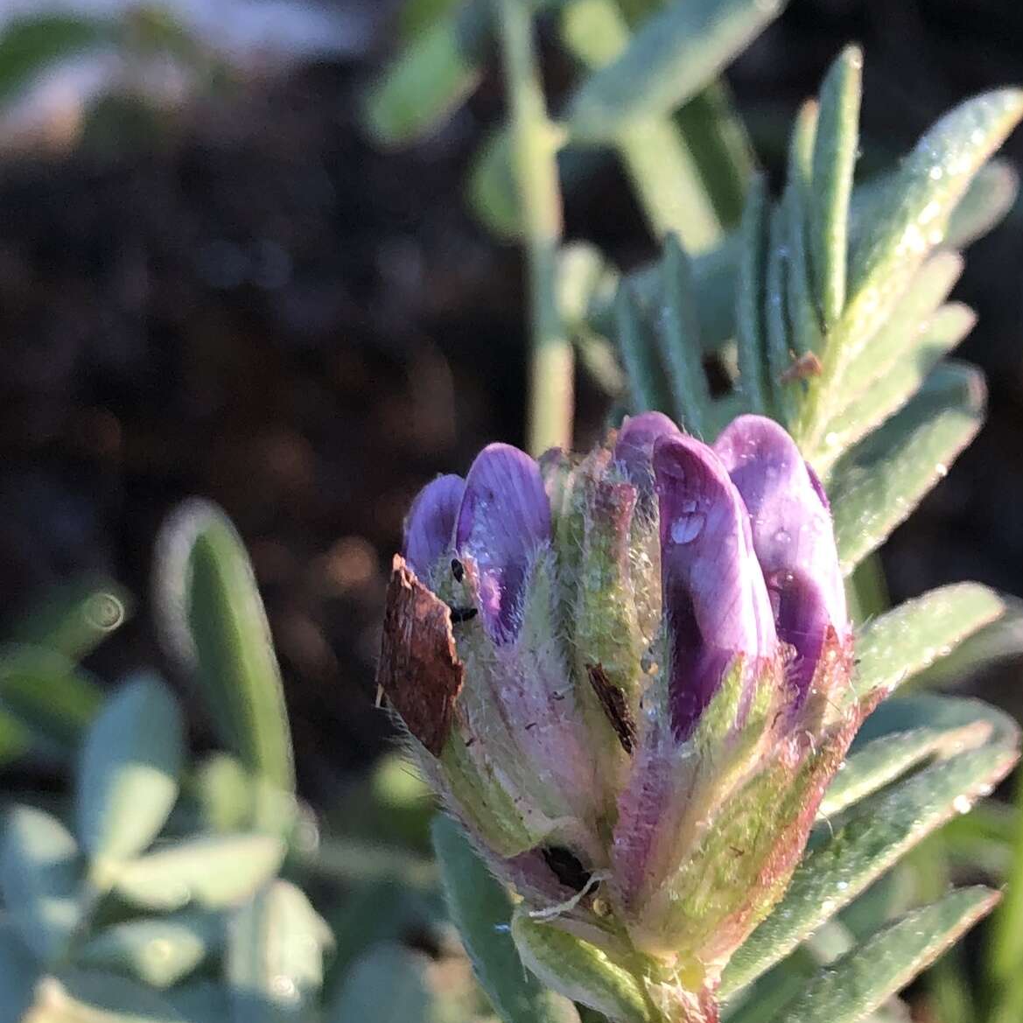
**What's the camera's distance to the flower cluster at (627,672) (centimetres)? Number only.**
8.5

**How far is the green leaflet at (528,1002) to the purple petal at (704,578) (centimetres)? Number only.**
2.4

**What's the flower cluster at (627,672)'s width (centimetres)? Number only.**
1.8

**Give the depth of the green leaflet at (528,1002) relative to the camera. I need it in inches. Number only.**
3.9

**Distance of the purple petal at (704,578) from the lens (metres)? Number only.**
0.085

